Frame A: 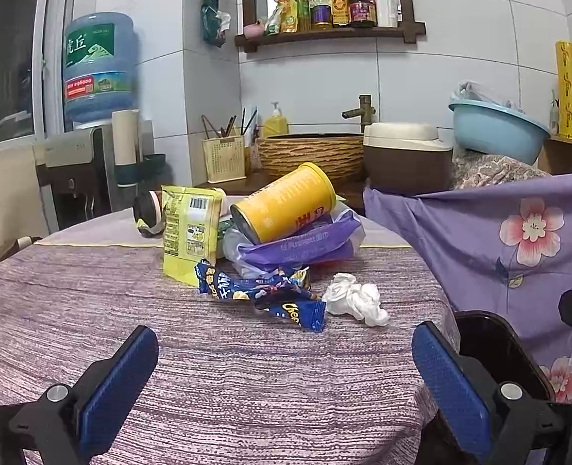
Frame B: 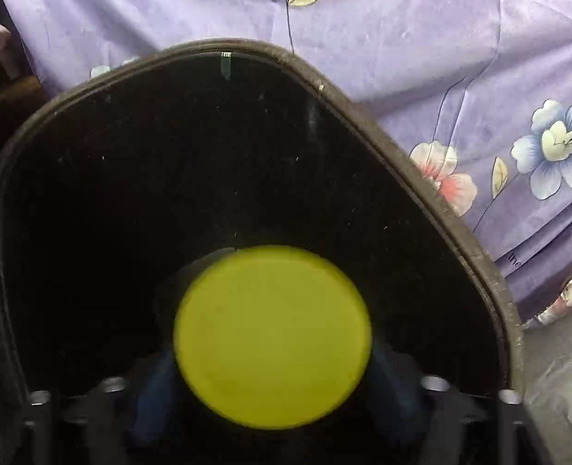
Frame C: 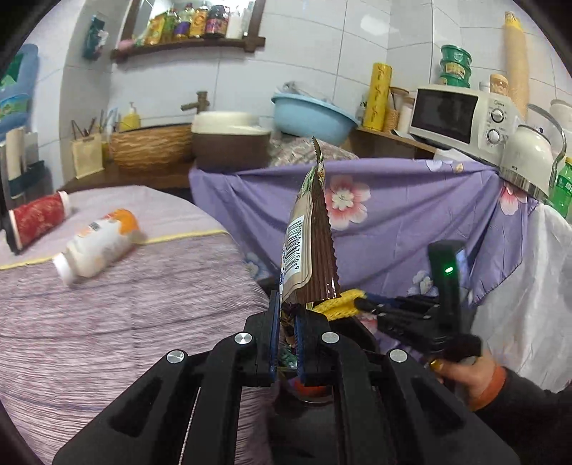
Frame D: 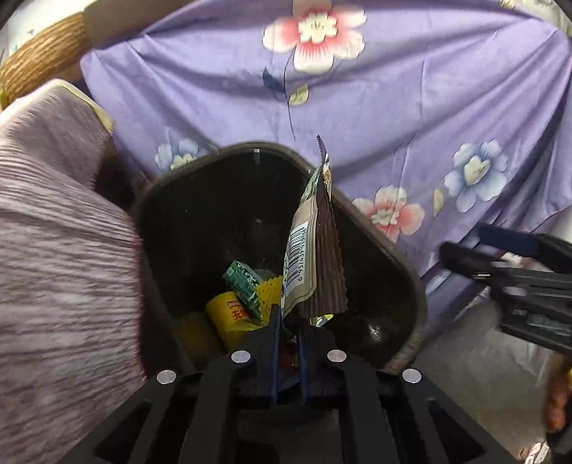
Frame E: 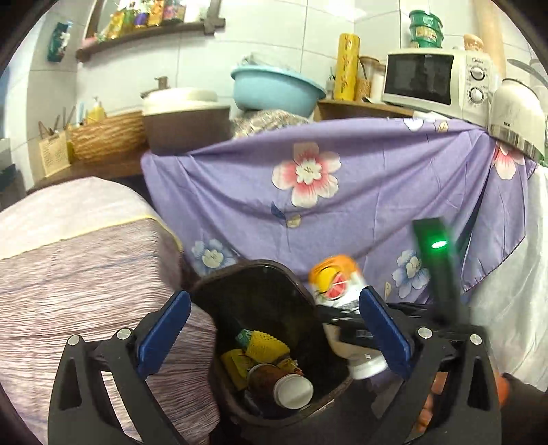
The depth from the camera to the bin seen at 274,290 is 440 mm.
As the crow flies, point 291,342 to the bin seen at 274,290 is 137 mm.
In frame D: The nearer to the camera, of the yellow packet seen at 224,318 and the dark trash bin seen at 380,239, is the dark trash bin.
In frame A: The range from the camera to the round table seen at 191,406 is 211 mm.
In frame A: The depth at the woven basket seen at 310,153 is 853 mm.
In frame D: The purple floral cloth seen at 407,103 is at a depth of 293 mm.
